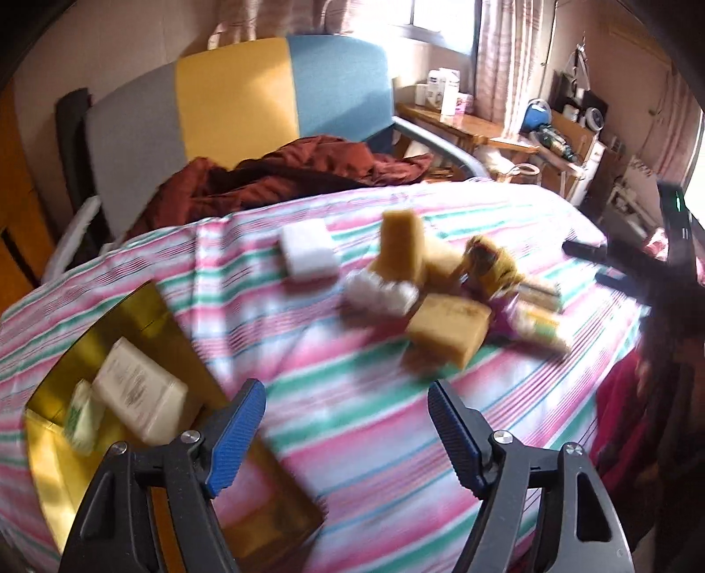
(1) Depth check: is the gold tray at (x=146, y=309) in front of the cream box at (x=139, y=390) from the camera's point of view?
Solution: nope
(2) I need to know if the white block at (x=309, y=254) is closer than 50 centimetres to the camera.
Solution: yep
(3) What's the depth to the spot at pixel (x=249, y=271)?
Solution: 31.1 centimetres
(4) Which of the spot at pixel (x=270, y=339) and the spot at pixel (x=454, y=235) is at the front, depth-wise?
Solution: the spot at pixel (x=270, y=339)
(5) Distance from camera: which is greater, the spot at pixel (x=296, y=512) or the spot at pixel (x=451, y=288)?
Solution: the spot at pixel (x=451, y=288)
